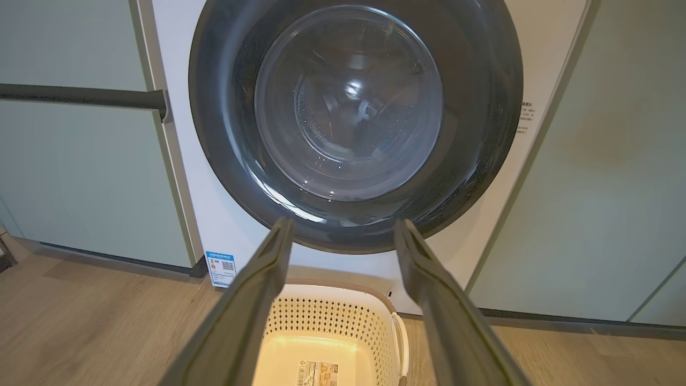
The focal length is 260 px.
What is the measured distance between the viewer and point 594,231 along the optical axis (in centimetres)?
47.5

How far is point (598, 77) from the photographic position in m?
0.348

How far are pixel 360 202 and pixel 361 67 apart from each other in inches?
8.93

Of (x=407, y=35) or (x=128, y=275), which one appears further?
(x=128, y=275)

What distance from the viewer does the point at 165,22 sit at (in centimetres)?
37.3

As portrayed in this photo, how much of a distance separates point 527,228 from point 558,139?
17.5 cm

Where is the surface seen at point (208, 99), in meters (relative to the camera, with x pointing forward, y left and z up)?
(0.401, 0.204, 0.133)

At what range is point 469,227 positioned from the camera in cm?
49.1

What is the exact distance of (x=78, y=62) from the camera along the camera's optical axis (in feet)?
1.362

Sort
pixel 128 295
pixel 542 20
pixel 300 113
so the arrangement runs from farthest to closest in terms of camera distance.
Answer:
pixel 128 295, pixel 300 113, pixel 542 20

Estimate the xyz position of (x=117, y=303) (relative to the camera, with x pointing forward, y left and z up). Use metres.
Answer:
(0.652, 0.577, -0.301)

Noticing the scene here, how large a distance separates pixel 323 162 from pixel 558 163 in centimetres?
39.0

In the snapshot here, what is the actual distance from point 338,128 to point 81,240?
72.8 centimetres

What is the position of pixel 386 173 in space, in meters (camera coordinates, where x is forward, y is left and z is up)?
(0.461, -0.078, 0.021)

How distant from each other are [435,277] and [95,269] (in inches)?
40.42

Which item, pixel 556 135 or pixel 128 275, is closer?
pixel 556 135

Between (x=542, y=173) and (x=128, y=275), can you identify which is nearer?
(x=542, y=173)

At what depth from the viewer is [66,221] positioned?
2.019 feet

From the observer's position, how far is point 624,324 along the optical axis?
1.985ft

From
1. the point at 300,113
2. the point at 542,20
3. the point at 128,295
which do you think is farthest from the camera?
the point at 128,295

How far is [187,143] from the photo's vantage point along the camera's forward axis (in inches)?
18.70

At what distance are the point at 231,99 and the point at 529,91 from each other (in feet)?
1.458

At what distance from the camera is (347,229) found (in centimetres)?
49.0
